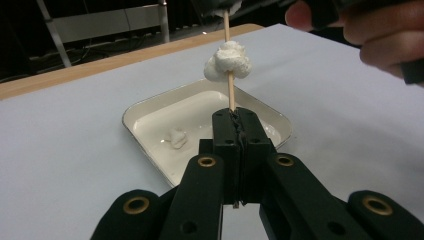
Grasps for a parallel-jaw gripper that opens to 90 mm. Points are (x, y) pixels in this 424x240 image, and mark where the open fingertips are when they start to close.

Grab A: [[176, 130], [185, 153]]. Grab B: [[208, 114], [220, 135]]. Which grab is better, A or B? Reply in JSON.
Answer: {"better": "A", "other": "misses"}

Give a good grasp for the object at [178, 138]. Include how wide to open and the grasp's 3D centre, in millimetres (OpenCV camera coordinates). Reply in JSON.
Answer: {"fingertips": [[173, 157], [184, 129]], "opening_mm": 42, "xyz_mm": [-35, 24, 234]}

